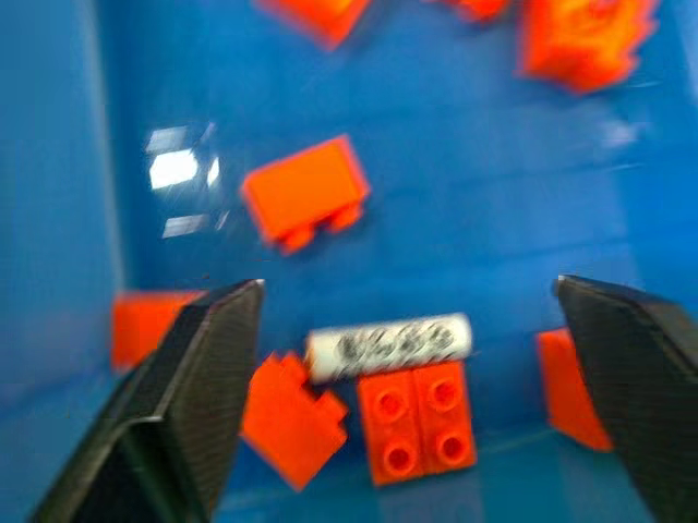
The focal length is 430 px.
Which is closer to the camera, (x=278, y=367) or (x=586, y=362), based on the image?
(x=586, y=362)

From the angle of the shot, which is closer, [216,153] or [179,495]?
[179,495]

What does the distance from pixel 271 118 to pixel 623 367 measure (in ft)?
0.39

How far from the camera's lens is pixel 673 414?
0.211 feet

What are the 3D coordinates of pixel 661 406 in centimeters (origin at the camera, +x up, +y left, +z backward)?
(-2.3, -5.0, -6.7)

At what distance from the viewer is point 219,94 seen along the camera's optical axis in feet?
0.46

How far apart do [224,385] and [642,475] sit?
0.236 feet

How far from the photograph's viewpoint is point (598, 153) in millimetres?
158

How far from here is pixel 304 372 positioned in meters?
0.13

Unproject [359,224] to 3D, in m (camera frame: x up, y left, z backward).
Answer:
(0.012, -0.005, -0.142)

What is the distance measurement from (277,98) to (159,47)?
0.135ft

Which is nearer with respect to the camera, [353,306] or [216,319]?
[216,319]

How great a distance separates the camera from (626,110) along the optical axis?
160 millimetres

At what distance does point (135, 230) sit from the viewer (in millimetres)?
130

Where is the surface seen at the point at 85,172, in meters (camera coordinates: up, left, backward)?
(0.027, 0.078, -0.130)

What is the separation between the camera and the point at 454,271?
0.14 meters

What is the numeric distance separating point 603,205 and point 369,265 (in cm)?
9.1

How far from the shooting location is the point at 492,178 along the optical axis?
0.497 feet

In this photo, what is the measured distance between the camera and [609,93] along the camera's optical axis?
0.16m

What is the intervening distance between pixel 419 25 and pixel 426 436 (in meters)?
0.14

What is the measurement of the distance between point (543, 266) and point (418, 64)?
3.29 inches

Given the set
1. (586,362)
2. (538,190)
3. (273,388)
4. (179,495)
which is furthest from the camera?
(538,190)

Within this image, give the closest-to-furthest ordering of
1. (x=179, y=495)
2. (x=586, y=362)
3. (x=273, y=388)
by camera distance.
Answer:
(x=179, y=495)
(x=586, y=362)
(x=273, y=388)
